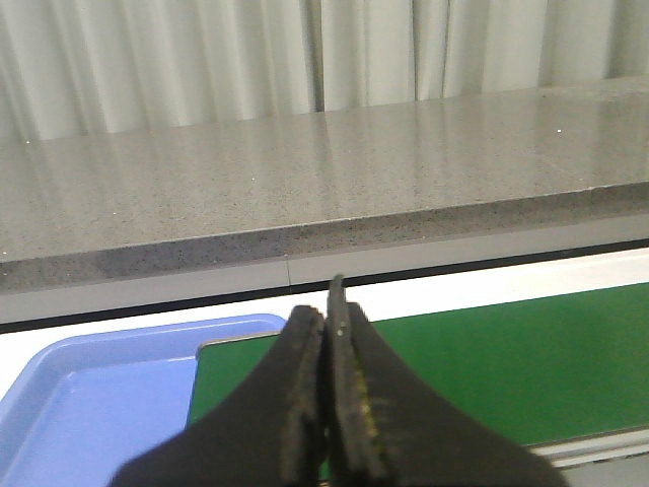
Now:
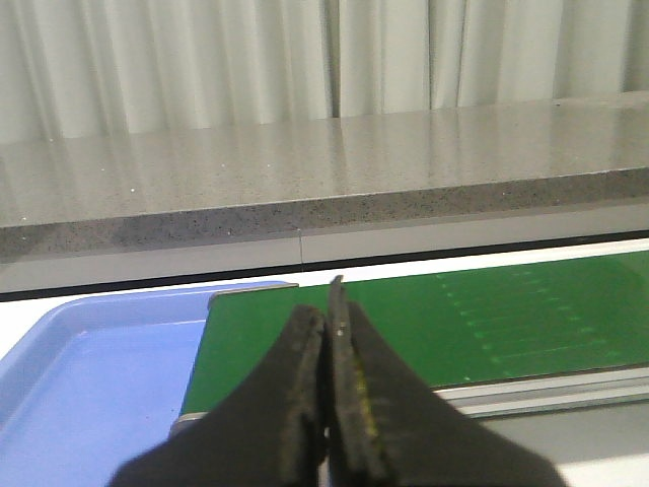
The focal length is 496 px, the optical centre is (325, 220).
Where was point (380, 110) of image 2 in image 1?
[365, 102]
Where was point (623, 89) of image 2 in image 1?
[607, 75]
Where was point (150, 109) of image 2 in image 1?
[129, 107]
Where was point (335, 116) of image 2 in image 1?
[319, 109]
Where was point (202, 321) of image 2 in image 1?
[193, 361]
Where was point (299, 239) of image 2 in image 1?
[286, 263]
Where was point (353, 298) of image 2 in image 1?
hidden
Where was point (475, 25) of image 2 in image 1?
[460, 15]
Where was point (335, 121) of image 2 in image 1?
[319, 116]
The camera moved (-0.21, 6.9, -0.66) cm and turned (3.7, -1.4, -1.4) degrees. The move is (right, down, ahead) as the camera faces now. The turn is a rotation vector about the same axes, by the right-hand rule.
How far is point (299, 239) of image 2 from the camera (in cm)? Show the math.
Same point in image 1: (286, 263)
Lens distortion: small
With the camera's turn undone = (286, 263) rotated by (-3.7, 1.4, 1.4) degrees = (296, 295)
Shift in y = 295 − 239 = 56 px
Pixels from centre = 295 − 220 = 75 px
Depth = (focal length × move down − pixels from centre × move ahead) ÷ shift = (496 × 6.9 − 75 × (-0.66)) ÷ 56 = (3422.4 − (-49.5)) ÷ 56 = 3471.9 ÷ 56 = 62.0 cm
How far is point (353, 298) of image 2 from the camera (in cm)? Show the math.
Same point in image 1: hidden, so can't triangulate
Depth by eye ≈ 42.2 cm
